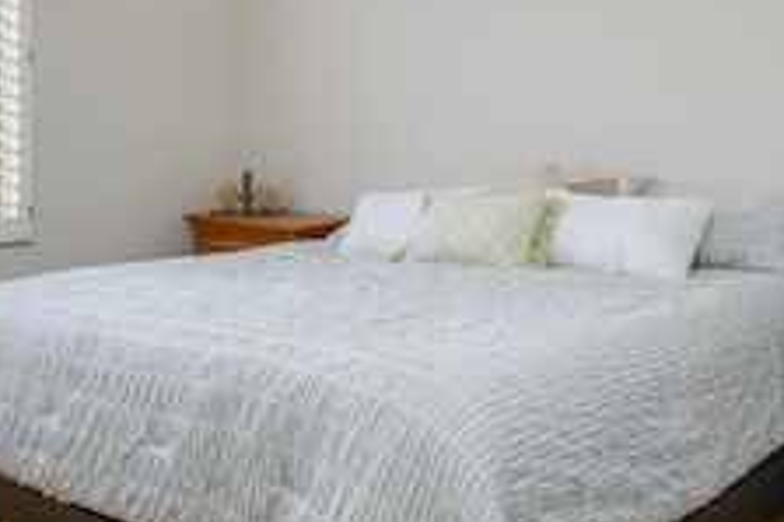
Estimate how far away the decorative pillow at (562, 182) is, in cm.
399.0
